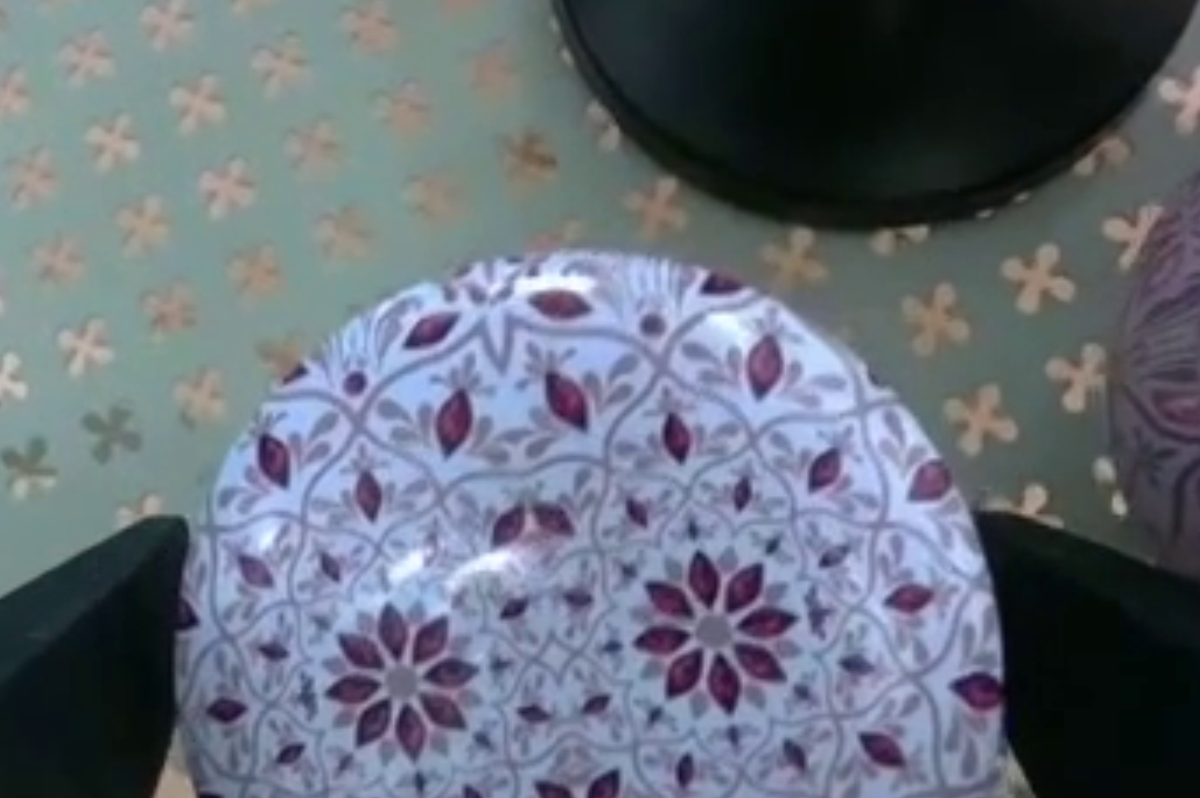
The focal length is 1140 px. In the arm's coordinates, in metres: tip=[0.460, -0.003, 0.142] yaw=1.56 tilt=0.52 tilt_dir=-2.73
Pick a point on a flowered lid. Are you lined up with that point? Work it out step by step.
Flowered lid: at (589, 631)
Spot straight below the gripper: (606, 577)
Gap right in the image: about 0.002 m
Gap up in the image: about -0.003 m
Image right, in the arm's axes = (cos(yaw), sin(yaw)) = (cos(1.56), sin(1.56)) = (0.011, 1.000)
Image up, in the arm's axes = (-sin(yaw), cos(yaw)) = (-1.000, 0.011)
Move = gap right * image right + gap up * image up = 0.002 * (0.011, 1.000) + (-0.003) * (-1.000, 0.011) = (0.003, 0.002) m
New position = tip + move = (0.460, -0.003) + (0.003, 0.002) = (0.463, -0.001) m
Length of the move = sqrt(0.003^2 + 0.002^2) = 0.004 m
Lined up (within 0.02 m)? 0.004 < 0.02, so yes
